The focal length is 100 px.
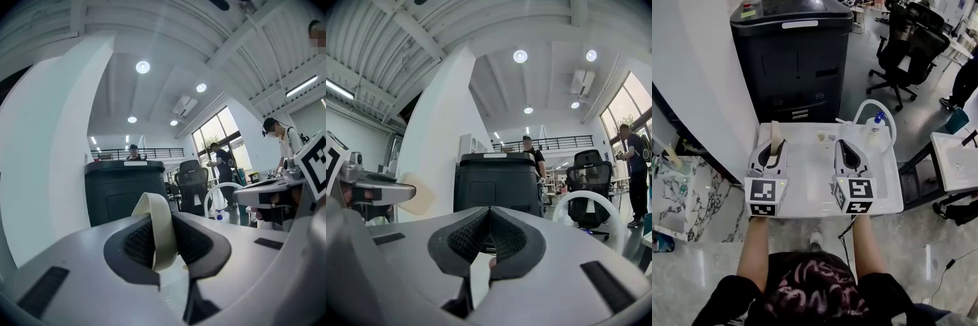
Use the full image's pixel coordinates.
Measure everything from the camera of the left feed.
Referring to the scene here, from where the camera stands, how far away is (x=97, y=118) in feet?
16.42

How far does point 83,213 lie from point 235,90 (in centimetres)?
289.7

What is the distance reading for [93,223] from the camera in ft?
1.16

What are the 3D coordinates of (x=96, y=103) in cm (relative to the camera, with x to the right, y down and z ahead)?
(-370.9, -332.9, 424.2)

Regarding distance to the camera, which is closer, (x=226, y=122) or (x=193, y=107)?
(x=226, y=122)

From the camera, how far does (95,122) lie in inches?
198.68

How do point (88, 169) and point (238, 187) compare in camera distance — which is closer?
point (238, 187)

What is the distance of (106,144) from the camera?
5.79 metres

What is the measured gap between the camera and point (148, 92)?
449.7cm

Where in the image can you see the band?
[162,232]

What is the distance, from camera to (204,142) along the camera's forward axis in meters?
5.96

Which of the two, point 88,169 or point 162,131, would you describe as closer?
point 88,169

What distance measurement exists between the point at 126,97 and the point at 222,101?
17.023 feet

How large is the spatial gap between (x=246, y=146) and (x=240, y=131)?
2.616 ft

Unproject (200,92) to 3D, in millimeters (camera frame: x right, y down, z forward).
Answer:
(2079, -3965, 4495)

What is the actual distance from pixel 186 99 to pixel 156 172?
5440mm

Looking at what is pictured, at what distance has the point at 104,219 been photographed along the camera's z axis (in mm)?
379

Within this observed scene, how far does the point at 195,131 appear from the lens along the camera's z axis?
6.49m
